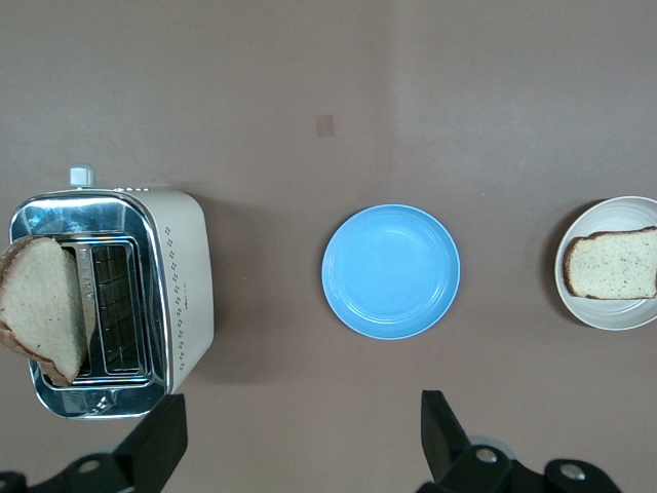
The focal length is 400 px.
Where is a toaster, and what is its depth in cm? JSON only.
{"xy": [138, 240], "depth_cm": 40.1}
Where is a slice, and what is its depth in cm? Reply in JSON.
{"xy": [42, 323], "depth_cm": 37.7}
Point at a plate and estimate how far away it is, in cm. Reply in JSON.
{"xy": [391, 266], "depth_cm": 58.5}
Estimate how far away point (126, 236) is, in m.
0.399
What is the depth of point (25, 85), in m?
0.546
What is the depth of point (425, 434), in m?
0.143
